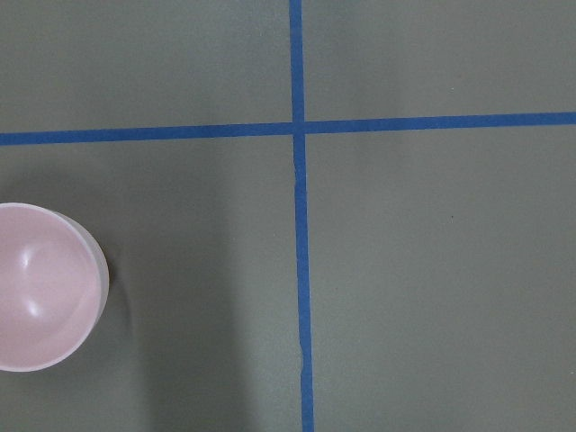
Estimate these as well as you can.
What depth does the camera see point column 508, row 247 at? Use inches.
approximately 14.0 inches
distance camera point column 280, row 64
Use inches.
approximately 13.6 inches
From this vantage point, how far off is the bowl near column 45, row 286? Use inches.
approximately 13.7 inches
Depth estimate for point column 504, row 166, please. Use inches.
approximately 13.8 inches
